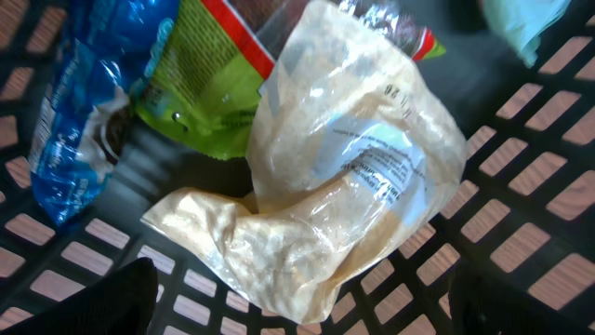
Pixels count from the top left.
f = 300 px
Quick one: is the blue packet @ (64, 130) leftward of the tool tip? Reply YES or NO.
YES
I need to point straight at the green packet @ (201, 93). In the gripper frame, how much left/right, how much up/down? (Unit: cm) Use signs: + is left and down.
[4.8, -4.0]
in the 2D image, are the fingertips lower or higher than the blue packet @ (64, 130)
lower
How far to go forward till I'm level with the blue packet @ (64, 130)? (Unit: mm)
68
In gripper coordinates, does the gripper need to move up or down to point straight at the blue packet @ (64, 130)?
up
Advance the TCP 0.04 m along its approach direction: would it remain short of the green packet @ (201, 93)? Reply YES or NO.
YES
